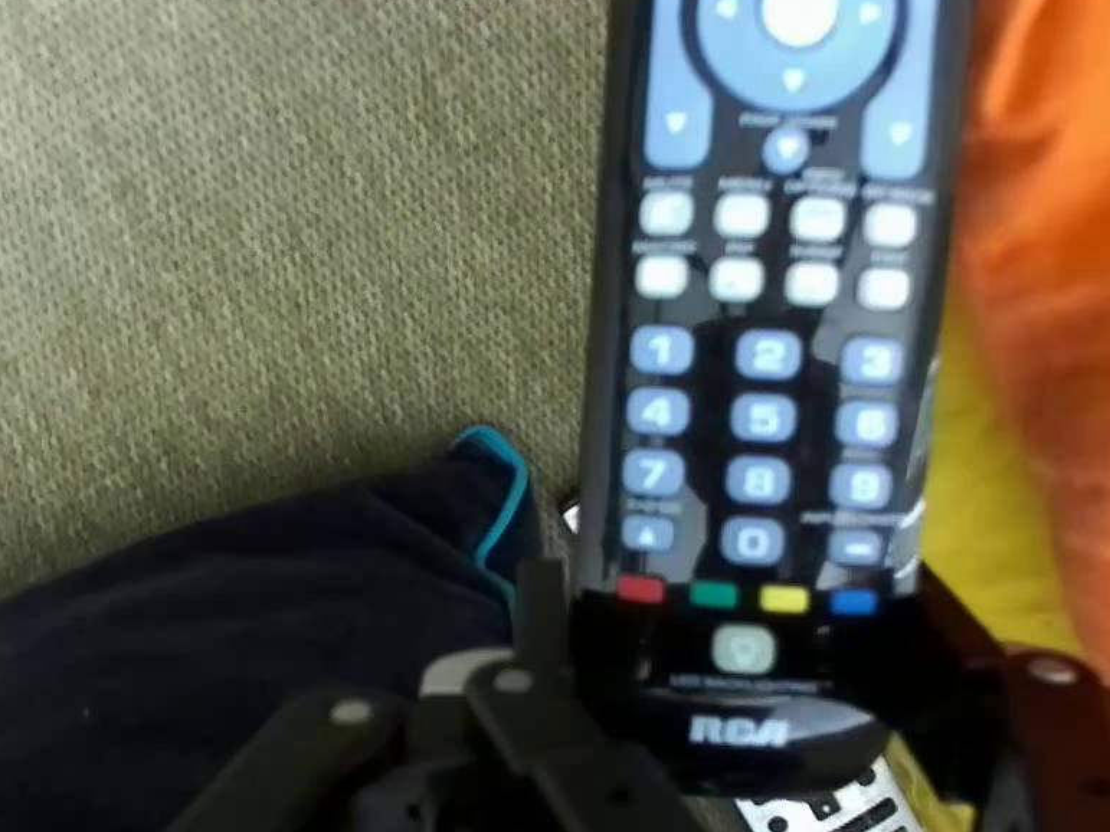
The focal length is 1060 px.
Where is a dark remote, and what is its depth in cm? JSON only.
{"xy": [783, 56], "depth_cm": 12.9}
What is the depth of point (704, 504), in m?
0.142
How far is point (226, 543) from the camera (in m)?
0.270
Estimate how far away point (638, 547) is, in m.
0.144
